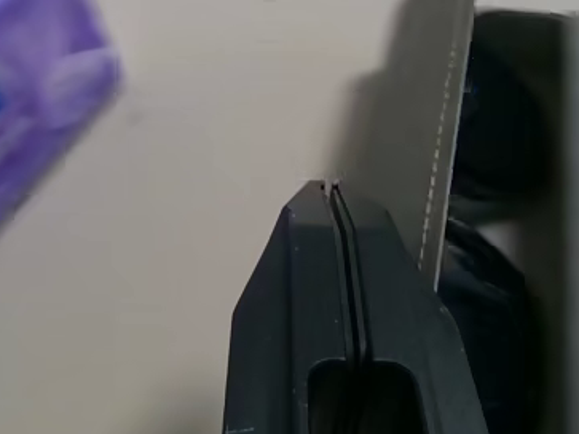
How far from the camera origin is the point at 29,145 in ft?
0.662

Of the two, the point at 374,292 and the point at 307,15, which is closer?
the point at 374,292

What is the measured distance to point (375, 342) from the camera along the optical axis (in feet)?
0.275

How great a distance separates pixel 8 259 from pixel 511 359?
0.149 m

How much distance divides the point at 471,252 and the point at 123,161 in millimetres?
119

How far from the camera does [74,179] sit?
0.699 ft

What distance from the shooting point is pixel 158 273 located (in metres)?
0.188

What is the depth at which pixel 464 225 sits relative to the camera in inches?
7.04

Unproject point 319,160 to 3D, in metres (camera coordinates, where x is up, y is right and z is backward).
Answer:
(0.019, 0.010, -0.206)

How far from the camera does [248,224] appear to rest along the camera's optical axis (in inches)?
7.66

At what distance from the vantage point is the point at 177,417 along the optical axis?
163 mm

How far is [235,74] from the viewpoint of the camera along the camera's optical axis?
23.4cm

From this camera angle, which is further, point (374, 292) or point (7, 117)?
point (7, 117)

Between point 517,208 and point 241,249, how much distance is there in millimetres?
82

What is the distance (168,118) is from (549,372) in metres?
0.148

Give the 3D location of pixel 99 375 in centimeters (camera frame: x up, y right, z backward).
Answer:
(-4.3, -5.1, -17.2)

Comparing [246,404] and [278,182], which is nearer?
[246,404]

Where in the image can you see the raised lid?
(437, 106)
